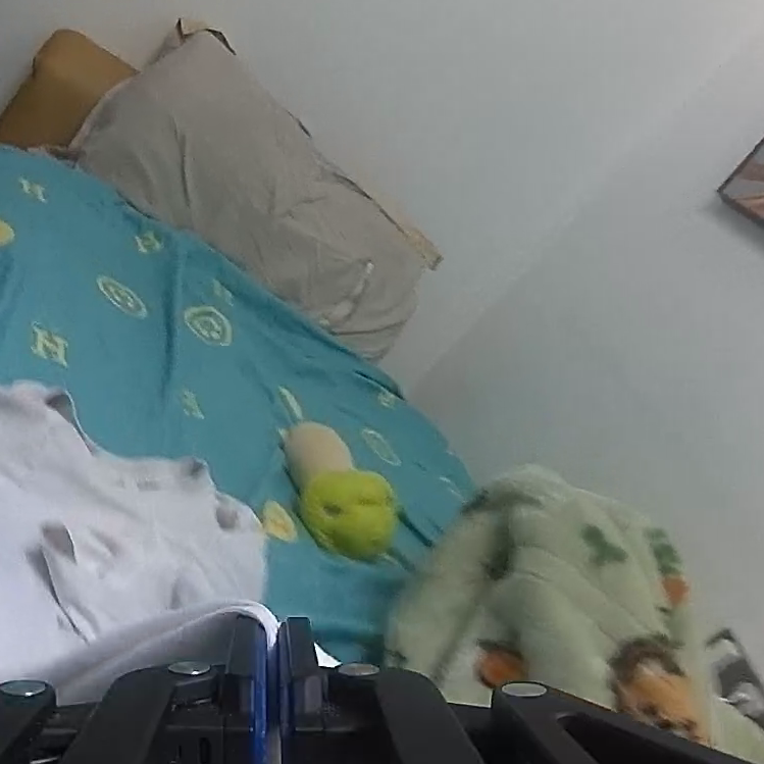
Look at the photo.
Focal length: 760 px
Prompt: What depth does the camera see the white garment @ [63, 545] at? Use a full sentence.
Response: In camera coordinates, the white garment @ [63, 545] has a depth of 52.2 centimetres.

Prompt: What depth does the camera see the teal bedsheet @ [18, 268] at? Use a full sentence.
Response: In camera coordinates, the teal bedsheet @ [18, 268] has a depth of 83.7 centimetres.

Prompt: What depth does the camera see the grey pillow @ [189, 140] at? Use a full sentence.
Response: In camera coordinates, the grey pillow @ [189, 140] has a depth of 120.6 centimetres.

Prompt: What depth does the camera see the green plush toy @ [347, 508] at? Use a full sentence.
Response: In camera coordinates, the green plush toy @ [347, 508] has a depth of 87.0 centimetres.

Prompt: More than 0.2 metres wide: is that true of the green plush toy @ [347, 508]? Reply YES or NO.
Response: NO.

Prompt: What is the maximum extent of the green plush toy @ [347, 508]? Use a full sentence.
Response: The true length of the green plush toy @ [347, 508], not its pixel size, is 17.8 centimetres.

